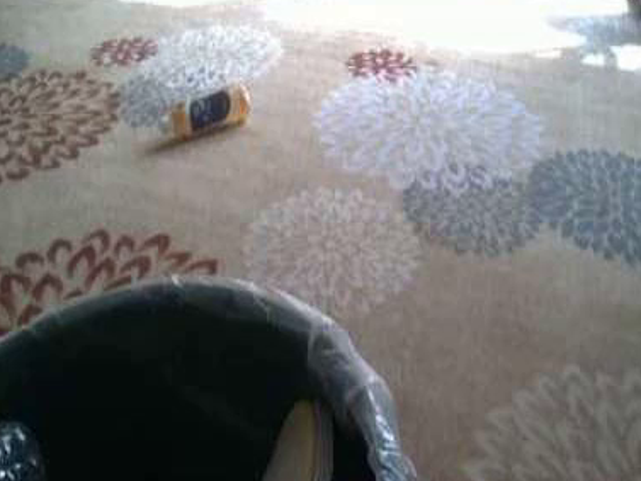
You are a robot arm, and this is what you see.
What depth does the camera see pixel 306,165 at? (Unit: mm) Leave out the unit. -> 1278
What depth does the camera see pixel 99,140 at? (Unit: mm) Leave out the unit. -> 1394
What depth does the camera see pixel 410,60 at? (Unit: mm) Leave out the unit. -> 1722
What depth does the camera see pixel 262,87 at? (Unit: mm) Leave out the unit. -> 1602
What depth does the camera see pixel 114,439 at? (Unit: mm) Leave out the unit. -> 245
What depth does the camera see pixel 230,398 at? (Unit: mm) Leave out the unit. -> 233
